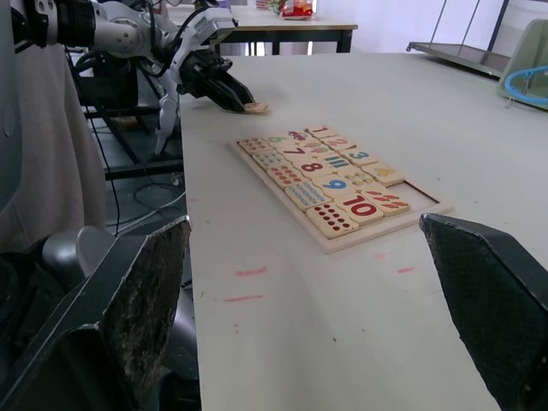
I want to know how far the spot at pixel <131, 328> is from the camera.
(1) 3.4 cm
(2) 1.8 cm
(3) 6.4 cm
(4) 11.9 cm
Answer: (3) 6.4 cm
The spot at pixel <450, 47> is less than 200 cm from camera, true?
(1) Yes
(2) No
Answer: (1) Yes
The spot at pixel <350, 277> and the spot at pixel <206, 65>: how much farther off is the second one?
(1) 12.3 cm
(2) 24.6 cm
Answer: (2) 24.6 cm
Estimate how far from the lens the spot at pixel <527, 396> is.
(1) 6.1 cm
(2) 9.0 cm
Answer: (1) 6.1 cm
